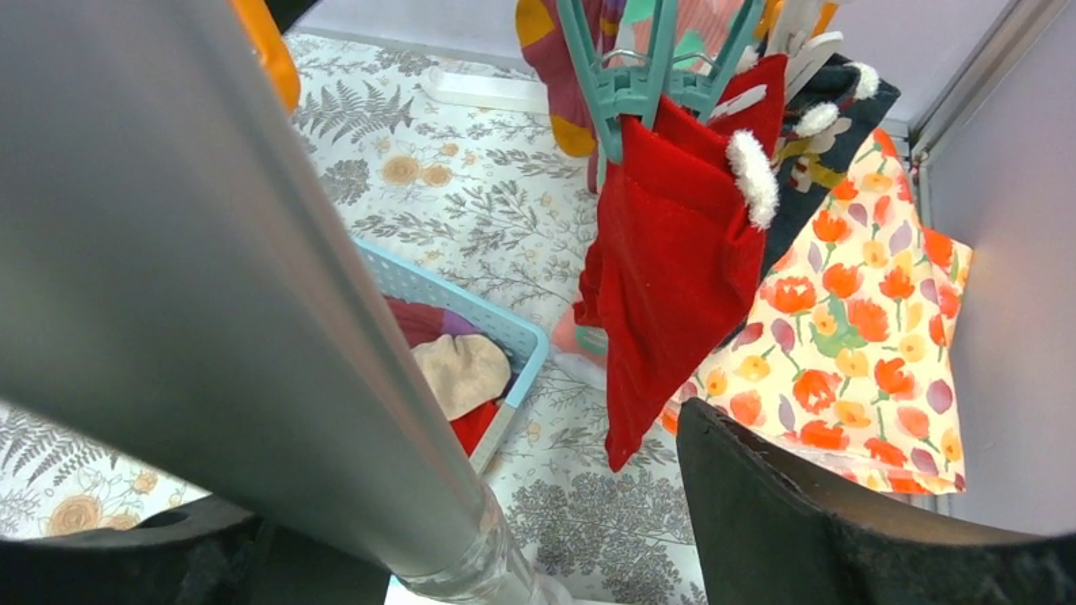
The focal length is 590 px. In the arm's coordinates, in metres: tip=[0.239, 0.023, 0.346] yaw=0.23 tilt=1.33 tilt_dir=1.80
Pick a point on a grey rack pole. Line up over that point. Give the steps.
Grey rack pole: pixel (181, 324)
Going straight down, the gripper lands at: (555, 548)
Error right in the image ≈ -0.026 m
Error up in the image ≈ -0.029 m, ignoring height (the point only appears above the landing spot because of the viewpoint)
Image right, in the arm's axes = (cos(yaw), sin(yaw)) = (cos(0.23), sin(0.23)) = (0.974, 0.228)
Image up, in the arm's axes = (-sin(yaw), cos(yaw)) = (-0.228, 0.974)
Move = error right × image right + error up × image up = -0.026 × (0.974, 0.228) + (-0.029) × (-0.228, 0.974) = (-0.019, -0.034) m
Goal = tip + move = (0.239, 0.023) + (-0.019, -0.034) = (0.220, -0.011) m
Length of the move = √((-0.019)² + (-0.034)²) = 0.039 m
Lined up already (within 0.02 m)? 0.039 ≥ 0.02, so no
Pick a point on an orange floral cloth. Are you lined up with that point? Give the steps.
Orange floral cloth: pixel (832, 379)
Going straight down, the gripper lands at: (555, 548)
Error right in the image ≈ 0.239 m
Error up in the image ≈ 0.133 m
Image right, in the arm's axes = (cos(yaw), sin(yaw)) = (cos(0.23), sin(0.23)) = (0.974, 0.228)
Image up, in the arm's axes = (-sin(yaw), cos(yaw)) = (-0.228, 0.974)
Move = error right × image right + error up × image up = 0.239 × (0.974, 0.228) + 0.133 × (-0.228, 0.974) = (0.202, 0.184) m
Goal = tip + move = (0.239, 0.023) + (0.202, 0.184) = (0.441, 0.207) m
Length of the move = √(0.202² + 0.184²) = 0.273 m
Lined up (within 0.02 m)? 0.273 ≥ 0.02, so no
